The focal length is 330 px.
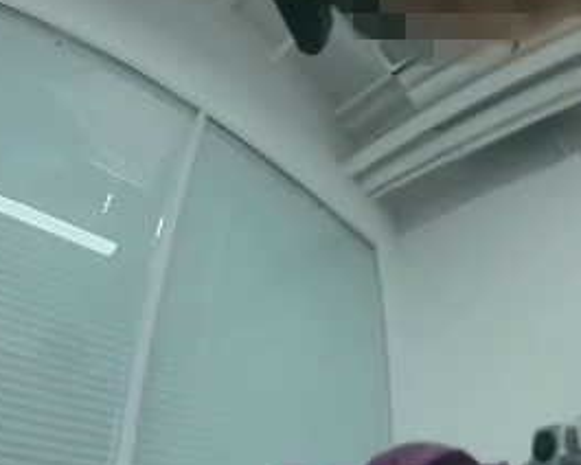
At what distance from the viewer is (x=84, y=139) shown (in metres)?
0.857

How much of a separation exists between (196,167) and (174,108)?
0.260m

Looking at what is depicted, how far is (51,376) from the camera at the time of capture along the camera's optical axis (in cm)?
51.5

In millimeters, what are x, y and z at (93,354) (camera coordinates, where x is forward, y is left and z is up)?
(599, 425, -237)

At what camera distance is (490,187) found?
6.006 ft

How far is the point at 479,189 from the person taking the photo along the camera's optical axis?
6.136 ft

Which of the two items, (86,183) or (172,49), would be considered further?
(172,49)

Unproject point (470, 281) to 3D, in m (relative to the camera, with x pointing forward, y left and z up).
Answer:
(1.547, -0.884, -0.198)

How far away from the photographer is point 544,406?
0.987 meters

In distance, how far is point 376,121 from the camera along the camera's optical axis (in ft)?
7.201

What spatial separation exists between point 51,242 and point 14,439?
0.436 m

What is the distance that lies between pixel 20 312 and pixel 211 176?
744 millimetres

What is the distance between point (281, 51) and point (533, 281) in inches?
64.55

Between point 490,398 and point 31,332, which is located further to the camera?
point 490,398

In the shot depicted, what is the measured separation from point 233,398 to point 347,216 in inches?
43.87

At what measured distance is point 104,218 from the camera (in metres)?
0.784

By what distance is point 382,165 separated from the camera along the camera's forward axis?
1.925m

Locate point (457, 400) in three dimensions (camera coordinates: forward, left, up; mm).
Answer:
(1202, -727, -657)

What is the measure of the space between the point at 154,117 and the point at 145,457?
1.031m

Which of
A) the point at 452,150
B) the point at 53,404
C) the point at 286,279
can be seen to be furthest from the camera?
the point at 452,150

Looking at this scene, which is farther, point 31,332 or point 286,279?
point 286,279

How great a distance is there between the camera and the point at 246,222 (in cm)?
115.7

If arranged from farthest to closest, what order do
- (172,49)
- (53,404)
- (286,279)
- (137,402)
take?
(172,49)
(286,279)
(137,402)
(53,404)
